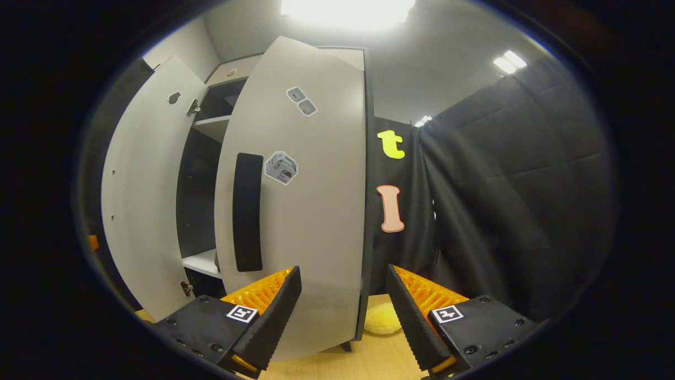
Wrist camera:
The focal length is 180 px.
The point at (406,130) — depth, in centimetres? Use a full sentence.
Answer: The point at (406,130) sits 131.2 cm from the camera.
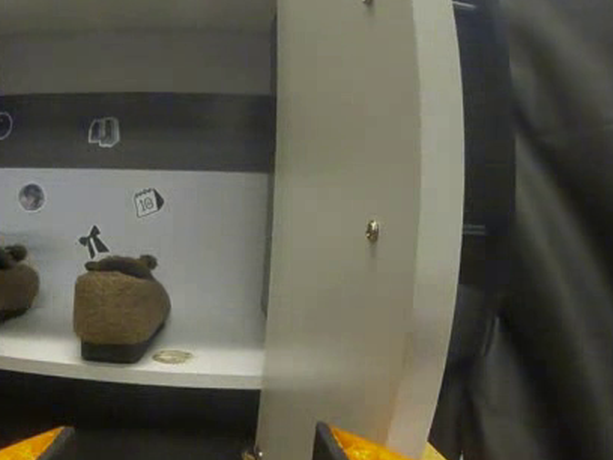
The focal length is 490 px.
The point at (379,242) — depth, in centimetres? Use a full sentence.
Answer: The point at (379,242) sits 16.4 cm from the camera.
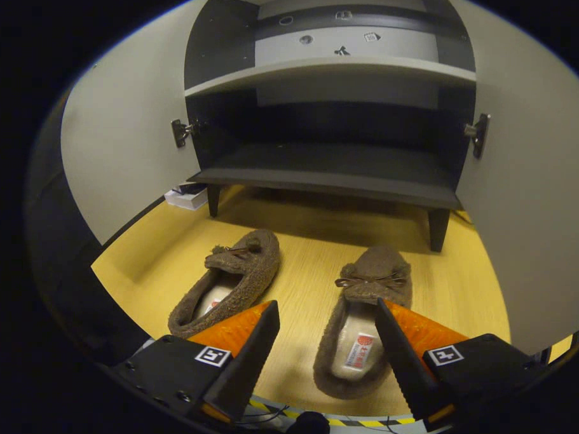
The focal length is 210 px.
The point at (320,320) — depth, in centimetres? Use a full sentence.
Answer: The point at (320,320) sits 21.0 cm from the camera.
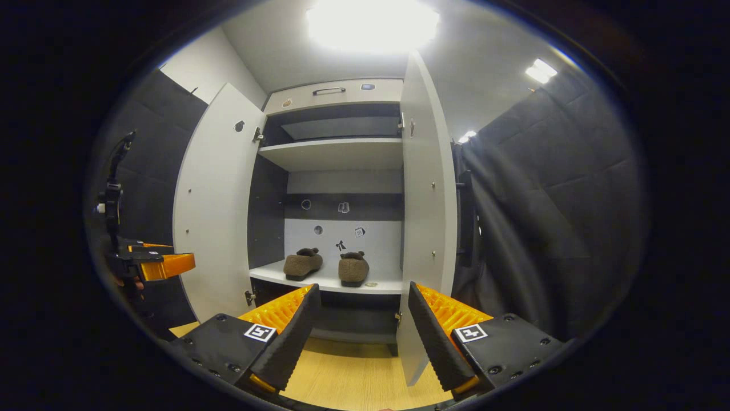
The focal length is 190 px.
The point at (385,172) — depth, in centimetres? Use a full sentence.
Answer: The point at (385,172) sits 73.6 cm from the camera.
